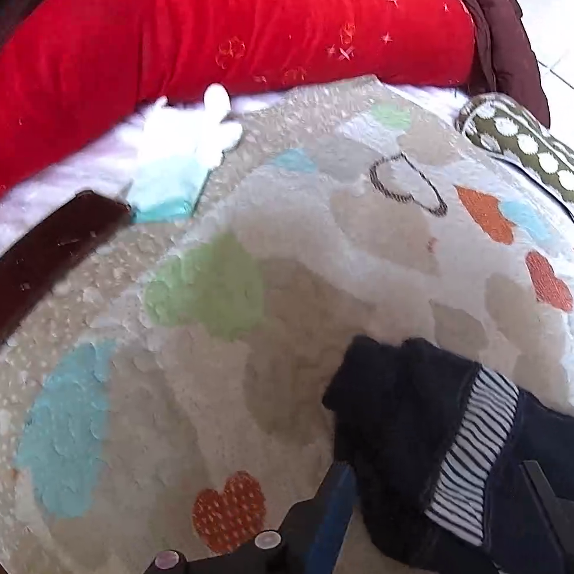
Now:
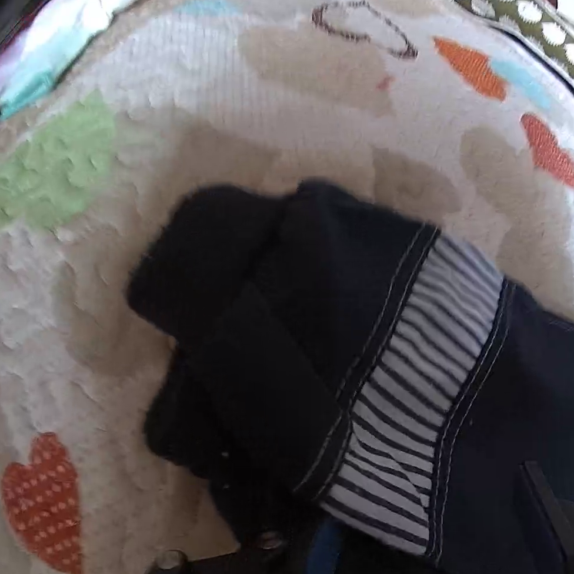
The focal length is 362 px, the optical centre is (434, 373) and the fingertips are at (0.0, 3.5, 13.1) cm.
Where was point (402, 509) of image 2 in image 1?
[467, 520]
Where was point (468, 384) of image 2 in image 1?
[501, 455]
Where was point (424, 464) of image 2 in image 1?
[478, 498]
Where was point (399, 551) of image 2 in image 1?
[467, 542]
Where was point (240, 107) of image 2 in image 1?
[343, 268]
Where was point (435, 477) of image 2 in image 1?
[484, 505]
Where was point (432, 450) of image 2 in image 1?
[482, 491]
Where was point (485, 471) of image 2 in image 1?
[514, 506]
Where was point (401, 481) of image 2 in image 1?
[466, 506]
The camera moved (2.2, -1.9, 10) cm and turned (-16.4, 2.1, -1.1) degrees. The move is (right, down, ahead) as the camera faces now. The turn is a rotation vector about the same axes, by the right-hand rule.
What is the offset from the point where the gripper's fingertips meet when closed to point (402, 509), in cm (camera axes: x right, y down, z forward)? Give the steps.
Match in image 1: (467, 520)
Lens distortion: small
Without the rotation = (467, 520) rotated by (16.4, -2.1, 1.1) degrees = (450, 409)
Parallax in y = 409 - 509 = -100 px
Pixels from centre = 409 - 373 = 36 px
Depth = (focal length · move down - pixels from centre · move ahead) / parallax = (362 · (-1.9) - 36 · 10) / (-100) = (-687.8 - 360) / (-100) = -1047.8 / (-100) = 10.5 cm
Right of the camera ≈ -1.0 cm
Down from the camera ≈ 4.2 cm
Offset = (right, down, depth) - fingertips = (-1.0, 4.2, 10.5) - (0.0, 3.5, 13.1) = (-1.0, 0.7, -2.6) cm
Between the fingers? maybe
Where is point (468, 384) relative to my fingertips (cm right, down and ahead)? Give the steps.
Match in image 1: (501, 455)
Lens distortion: too large to triangulate
Depth ≈ 13.9 cm
Right of the camera = (x - centre x) · depth / focal length = (468 - 434) · 13.9 / 362 = 1.3 cm
Down from the camera = (y - centre y) · depth / focal length = (384 - 373) · 13.9 / 362 = 0.4 cm
Offset = (right, down, depth) - fingertips = (1.3, 0.4, 13.9) - (0.0, 3.5, 13.1) = (1.3, -3.1, 0.8) cm
Between the fingers? no
